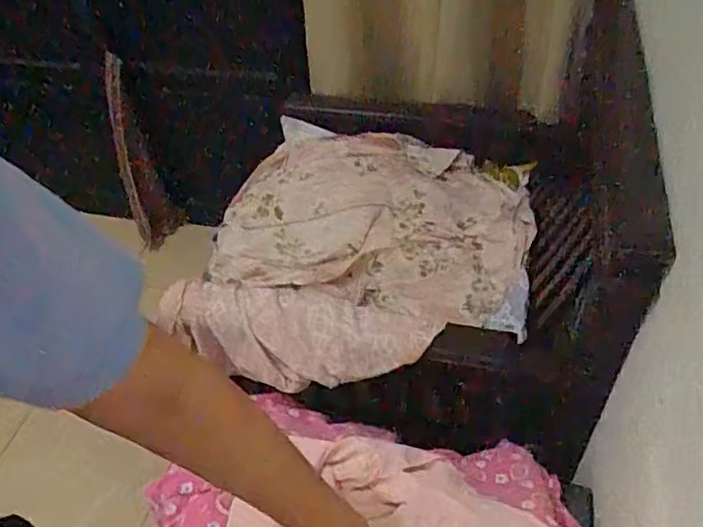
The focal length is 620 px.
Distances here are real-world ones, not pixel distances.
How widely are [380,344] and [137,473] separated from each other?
35.4 cm

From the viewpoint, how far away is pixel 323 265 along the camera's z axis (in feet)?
3.807

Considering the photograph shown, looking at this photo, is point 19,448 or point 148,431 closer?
point 148,431

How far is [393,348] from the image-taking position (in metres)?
0.866

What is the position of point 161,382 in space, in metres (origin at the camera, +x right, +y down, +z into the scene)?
(-0.128, 0.080, 0.415)

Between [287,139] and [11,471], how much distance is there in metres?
0.995

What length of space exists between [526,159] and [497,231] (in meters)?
0.289

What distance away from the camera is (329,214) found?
128.0 centimetres

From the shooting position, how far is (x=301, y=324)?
0.892 meters

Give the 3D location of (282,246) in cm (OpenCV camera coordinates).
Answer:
(-13.8, -3.5, 123.5)

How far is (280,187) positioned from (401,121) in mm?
299

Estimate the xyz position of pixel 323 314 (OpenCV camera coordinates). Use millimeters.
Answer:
(-40, 74, 890)

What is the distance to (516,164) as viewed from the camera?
1.340 m

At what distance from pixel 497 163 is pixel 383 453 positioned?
2.745 feet

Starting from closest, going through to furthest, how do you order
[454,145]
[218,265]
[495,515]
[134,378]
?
[134,378], [495,515], [218,265], [454,145]

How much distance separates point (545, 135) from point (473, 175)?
165mm

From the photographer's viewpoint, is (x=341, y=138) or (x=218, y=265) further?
(x=341, y=138)

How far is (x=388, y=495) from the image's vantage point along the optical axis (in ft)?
2.086

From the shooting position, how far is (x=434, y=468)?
69.2 centimetres

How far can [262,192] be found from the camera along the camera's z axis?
1385 mm

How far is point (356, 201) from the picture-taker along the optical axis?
1248 millimetres

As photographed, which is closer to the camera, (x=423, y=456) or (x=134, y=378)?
(x=134, y=378)

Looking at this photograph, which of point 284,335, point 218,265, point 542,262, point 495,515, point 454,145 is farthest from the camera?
point 454,145
